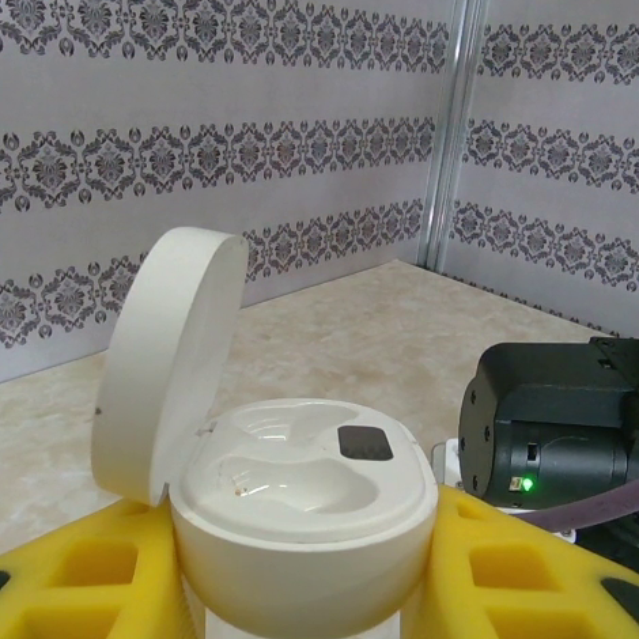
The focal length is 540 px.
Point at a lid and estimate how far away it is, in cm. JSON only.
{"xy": [166, 356], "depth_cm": 6.2}
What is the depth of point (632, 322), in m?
0.77
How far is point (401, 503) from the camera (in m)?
0.07
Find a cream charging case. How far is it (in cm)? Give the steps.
Pixel: (305, 496)
Endpoints: (123, 307), (389, 614)
Apparent size = √((389 − 123)² + (614 − 307)²) = 406 px
Actual size ≈ 5.2 cm
Distance from the camera = focal length × actual size ÷ apparent size = 540 × 5.2 ÷ 406 = 6.9 cm
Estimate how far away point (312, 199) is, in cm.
75.2
